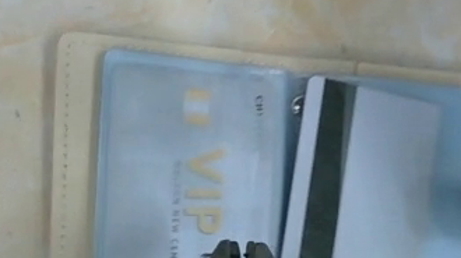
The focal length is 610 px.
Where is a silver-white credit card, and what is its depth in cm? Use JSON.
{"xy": [193, 113], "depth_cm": 19.0}
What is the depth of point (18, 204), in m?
0.180
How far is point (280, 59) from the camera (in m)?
0.207
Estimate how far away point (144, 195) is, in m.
0.190
